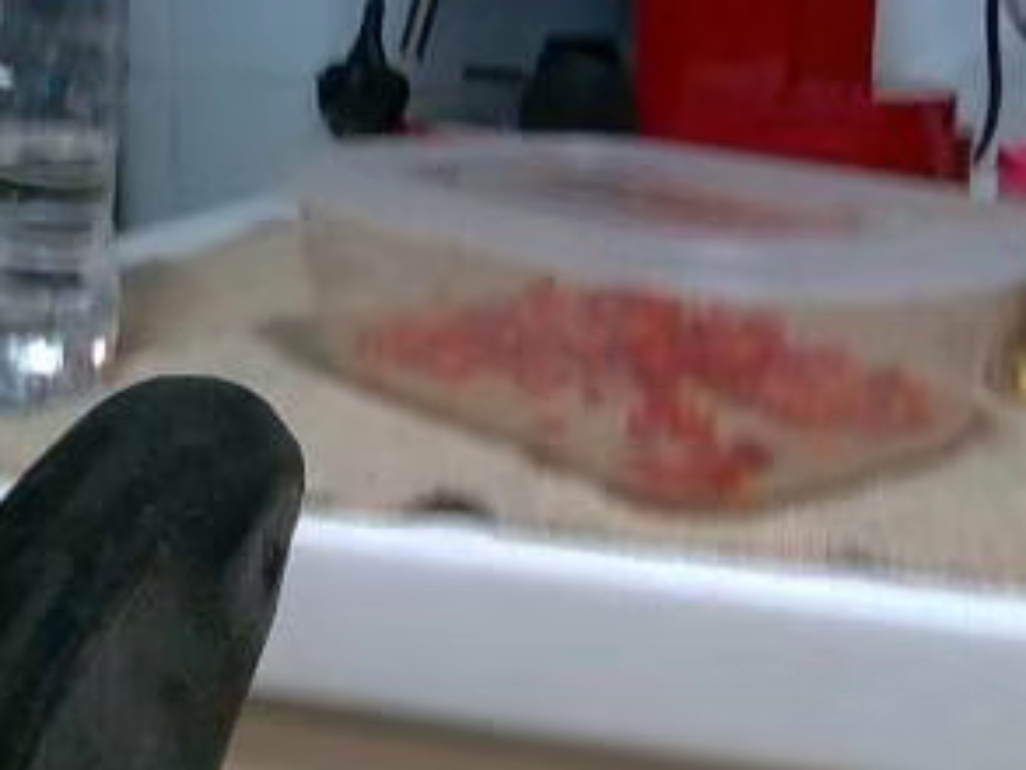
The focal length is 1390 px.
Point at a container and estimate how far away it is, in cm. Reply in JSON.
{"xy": [695, 327], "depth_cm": 28.1}
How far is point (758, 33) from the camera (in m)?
0.601
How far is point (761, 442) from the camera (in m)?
0.297
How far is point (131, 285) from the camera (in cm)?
45.0
